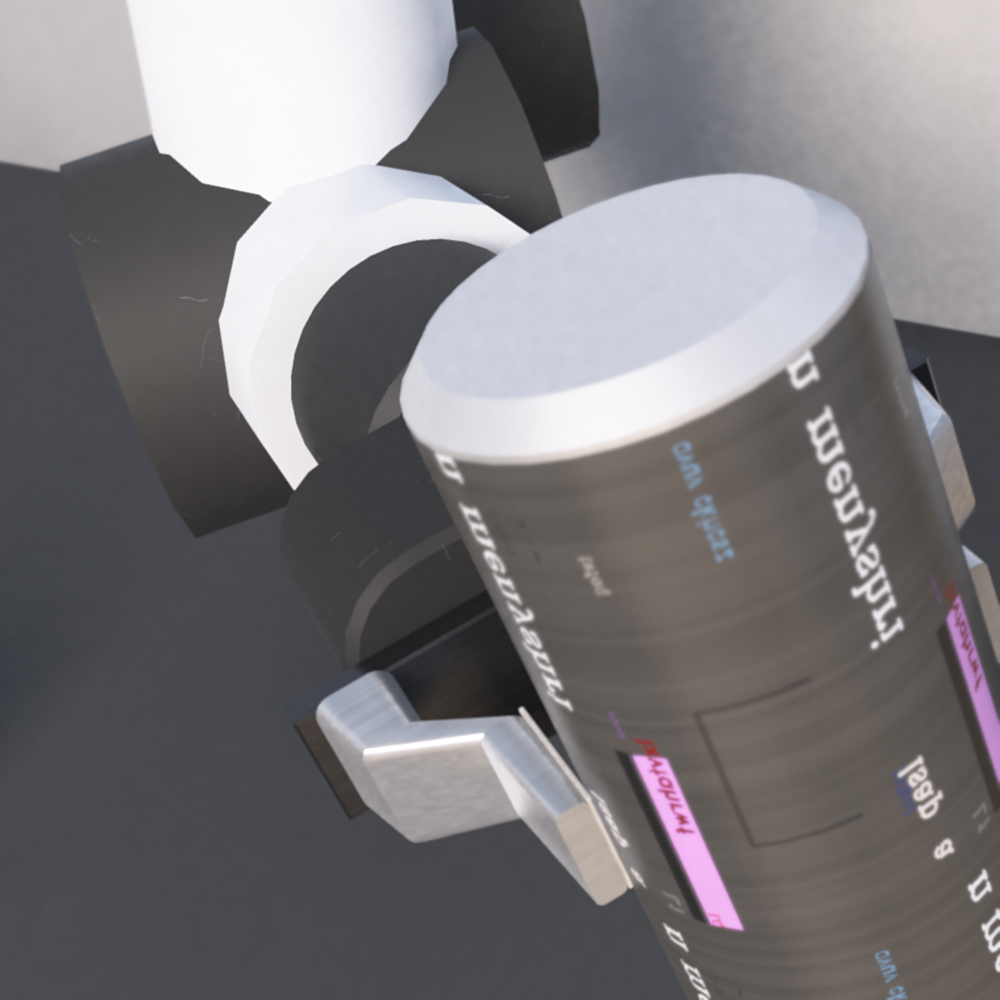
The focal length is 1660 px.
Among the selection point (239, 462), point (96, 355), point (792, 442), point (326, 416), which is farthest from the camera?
point (96, 355)

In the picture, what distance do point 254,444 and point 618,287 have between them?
204 mm

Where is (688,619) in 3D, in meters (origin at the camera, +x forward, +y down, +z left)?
(0.168, 0.012, -0.019)

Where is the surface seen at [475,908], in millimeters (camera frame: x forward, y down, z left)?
(443, 109, 7)

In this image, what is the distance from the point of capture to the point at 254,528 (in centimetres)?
64.6

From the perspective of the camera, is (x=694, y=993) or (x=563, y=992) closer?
(x=694, y=993)

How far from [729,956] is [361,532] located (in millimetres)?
87

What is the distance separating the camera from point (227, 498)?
0.379 metres

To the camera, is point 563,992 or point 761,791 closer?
point 761,791

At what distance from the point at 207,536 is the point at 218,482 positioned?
0.283 metres

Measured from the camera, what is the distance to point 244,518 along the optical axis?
0.392 metres

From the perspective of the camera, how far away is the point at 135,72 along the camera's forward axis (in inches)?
38.52

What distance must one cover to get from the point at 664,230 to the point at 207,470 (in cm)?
20.5

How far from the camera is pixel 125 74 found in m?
0.988

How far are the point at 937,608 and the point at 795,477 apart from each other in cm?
2.9

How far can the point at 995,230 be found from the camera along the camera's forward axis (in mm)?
594

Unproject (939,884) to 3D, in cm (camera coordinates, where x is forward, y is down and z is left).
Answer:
(19.1, 4.4, -5.0)

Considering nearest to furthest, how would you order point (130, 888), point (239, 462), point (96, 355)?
point (239, 462), point (130, 888), point (96, 355)

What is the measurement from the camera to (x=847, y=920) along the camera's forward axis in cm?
19.0

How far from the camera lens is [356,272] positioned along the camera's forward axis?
0.322m

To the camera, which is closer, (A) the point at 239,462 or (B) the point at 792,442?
(B) the point at 792,442

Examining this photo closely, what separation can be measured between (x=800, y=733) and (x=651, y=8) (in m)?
0.527

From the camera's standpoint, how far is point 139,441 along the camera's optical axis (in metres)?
0.738
